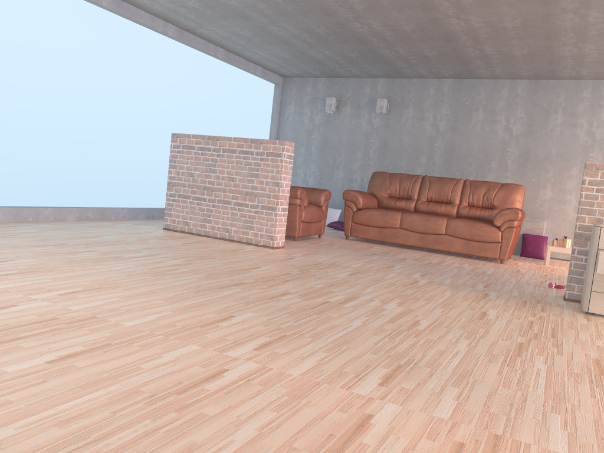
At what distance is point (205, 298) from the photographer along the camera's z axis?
280cm

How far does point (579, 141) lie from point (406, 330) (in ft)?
19.2

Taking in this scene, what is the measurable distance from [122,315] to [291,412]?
1112 millimetres

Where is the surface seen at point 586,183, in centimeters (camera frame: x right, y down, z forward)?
(212, -32, 390)

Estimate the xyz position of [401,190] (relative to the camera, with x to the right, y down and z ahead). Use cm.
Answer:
(138, -49, 720)

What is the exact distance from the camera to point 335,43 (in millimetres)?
6649

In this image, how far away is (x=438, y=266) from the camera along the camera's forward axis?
16.9 feet

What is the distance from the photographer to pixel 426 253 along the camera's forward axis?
6259 millimetres

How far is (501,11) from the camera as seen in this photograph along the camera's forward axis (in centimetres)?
491

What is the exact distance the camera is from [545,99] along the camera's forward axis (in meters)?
7.30

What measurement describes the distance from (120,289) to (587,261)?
3.25 metres

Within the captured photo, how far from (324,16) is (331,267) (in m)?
2.88

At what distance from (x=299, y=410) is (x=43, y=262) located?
2.40 m

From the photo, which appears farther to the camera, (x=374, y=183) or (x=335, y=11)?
(x=374, y=183)

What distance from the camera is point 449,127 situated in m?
7.91

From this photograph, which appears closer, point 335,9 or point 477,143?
point 335,9

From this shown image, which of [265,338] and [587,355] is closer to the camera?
[265,338]

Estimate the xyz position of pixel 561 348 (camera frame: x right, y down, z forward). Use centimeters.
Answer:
(127, 60, 257)

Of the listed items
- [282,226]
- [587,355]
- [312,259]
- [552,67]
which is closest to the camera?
[587,355]

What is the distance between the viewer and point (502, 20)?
5.16 metres

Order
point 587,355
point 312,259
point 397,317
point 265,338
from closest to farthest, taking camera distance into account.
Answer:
point 265,338 < point 587,355 < point 397,317 < point 312,259

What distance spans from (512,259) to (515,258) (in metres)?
0.23

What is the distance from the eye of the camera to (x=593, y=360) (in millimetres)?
2426
